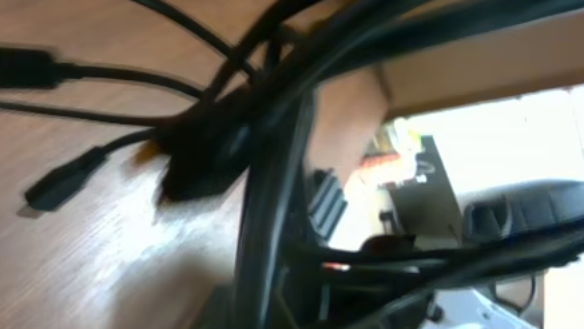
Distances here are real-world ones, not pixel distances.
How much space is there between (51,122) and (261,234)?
0.884 ft

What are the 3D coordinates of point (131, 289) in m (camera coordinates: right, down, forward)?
(-0.124, 0.096, 0.326)

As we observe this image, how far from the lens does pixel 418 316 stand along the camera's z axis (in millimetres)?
338

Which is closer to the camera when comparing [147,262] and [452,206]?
[147,262]

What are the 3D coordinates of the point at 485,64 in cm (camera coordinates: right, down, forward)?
(33.5, -17.4, 78.1)

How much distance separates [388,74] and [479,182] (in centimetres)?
215.6

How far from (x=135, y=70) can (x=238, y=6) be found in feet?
0.612

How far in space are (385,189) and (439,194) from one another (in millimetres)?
340

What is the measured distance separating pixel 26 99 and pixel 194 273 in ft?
0.648

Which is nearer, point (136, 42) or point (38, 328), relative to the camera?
point (38, 328)

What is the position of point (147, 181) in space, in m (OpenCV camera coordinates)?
(-0.120, 0.014, 0.353)

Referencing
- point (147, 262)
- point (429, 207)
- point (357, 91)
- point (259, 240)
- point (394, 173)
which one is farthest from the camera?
point (429, 207)

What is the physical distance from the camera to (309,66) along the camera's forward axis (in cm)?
8.3

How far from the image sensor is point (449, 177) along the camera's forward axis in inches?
111.16

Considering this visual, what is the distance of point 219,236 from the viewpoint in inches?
16.30

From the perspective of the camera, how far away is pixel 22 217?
266mm

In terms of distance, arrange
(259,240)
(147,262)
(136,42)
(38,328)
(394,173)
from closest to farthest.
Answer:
(259,240), (38,328), (147,262), (136,42), (394,173)

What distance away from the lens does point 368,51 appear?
3.37 inches

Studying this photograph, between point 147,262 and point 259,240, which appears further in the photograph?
point 147,262

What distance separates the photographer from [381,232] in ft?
9.545

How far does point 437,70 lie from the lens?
2.684 feet

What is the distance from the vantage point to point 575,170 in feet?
8.197

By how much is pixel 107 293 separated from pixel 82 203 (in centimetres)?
6.8
